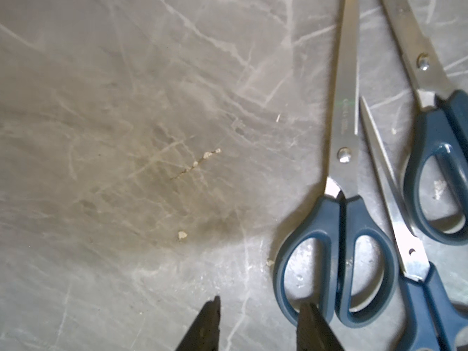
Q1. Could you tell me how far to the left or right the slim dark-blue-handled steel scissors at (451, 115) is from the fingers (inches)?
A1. 3.7 inches right to line up with the slim dark-blue-handled steel scissors at (451, 115).

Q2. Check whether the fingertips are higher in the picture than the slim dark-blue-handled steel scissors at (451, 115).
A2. No.

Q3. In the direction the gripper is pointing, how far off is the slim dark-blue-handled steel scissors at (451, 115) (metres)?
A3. 0.052 metres ahead.

